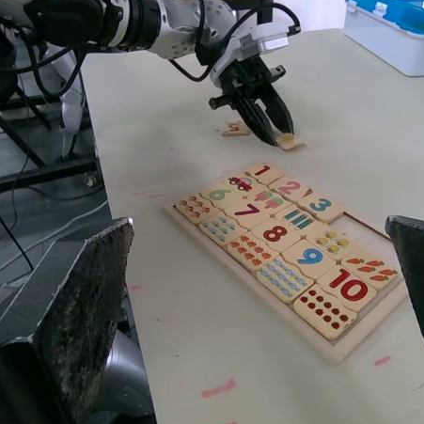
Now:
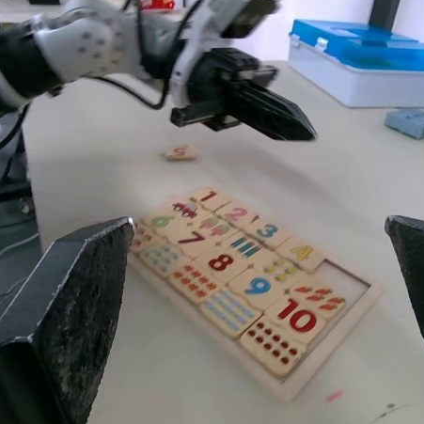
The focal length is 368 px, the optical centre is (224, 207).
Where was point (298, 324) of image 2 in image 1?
[349, 293]
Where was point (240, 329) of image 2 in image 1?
[293, 295]
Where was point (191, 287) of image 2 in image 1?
[247, 255]
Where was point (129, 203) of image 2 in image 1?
[187, 177]
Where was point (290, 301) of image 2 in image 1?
[342, 271]
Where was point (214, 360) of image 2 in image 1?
[269, 322]
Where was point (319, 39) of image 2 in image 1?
[377, 4]
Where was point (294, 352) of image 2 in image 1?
[345, 318]
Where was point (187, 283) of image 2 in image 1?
[243, 252]
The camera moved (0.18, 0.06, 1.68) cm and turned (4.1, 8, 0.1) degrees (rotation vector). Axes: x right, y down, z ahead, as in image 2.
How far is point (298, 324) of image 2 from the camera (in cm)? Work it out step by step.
Match in image 1: (349, 293)
Lens distortion: small
Without the rotation = (349, 293) rotated by (-4.1, -8, -0.1) degrees = (296, 317)
Parallax in y = 317 − 324 = -7 px, too small to triangulate
Estimated depth ≈ 24.4 cm
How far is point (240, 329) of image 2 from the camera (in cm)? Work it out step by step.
Match in image 1: (293, 295)
Lens distortion: small
Without the rotation = (293, 295) rotated by (-4.1, -8, -0.1) degrees = (242, 322)
Parallax in y = 322 − 329 = -7 px, too small to triangulate
Estimated depth ≈ 23.9 cm
